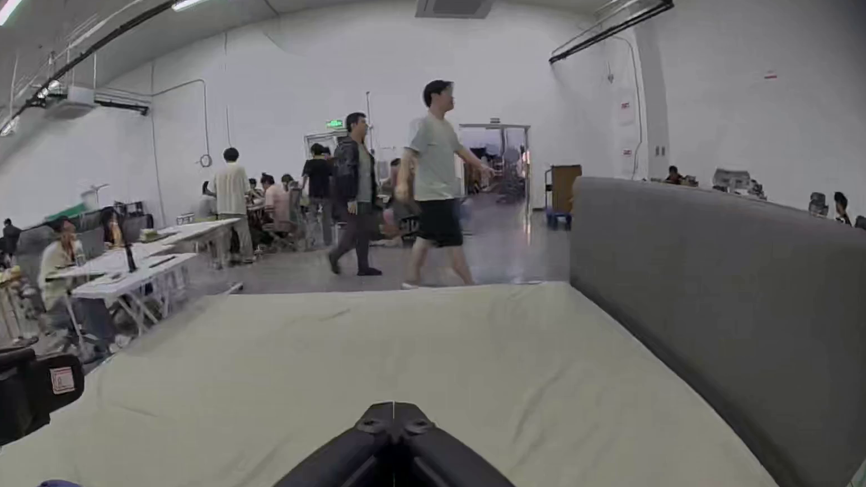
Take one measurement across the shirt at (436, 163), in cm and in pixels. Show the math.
Actual size ≈ 63.4 cm
Endpoints: (435, 117), (438, 200)
Apparent size = √((438 − 435)² + (200 − 117)²) = 83 px
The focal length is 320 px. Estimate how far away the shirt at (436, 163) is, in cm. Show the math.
Distance = focal length × actual size / apparent size = 320 × 63.4 / 83 = 244.4 cm
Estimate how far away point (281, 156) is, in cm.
699.4
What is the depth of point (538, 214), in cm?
679.2
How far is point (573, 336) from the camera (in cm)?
93.9
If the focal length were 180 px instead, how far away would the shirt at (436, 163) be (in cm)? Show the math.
Distance = focal length × actual size / apparent size = 180 × 63.4 / 83 = 137.5 cm
